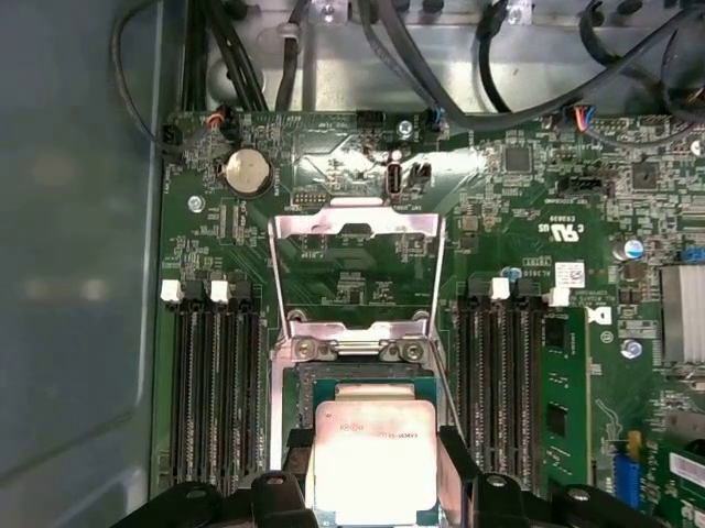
distance from camera to the spot at pixel (125, 260)? [centimeters] Leave out the unit. -> 17.3
Would you say the spot at pixel (485, 512) or the cpu @ (375, 455) is farther from the camera? -> cpu @ (375, 455)
Camera distance of the spot at pixel (350, 36)? [centimeters] Leave out the unit. -> 21.9
Need depth of the spot at pixel (281, 503) from the camera. [centimeters] Leave out the unit. -> 9.5
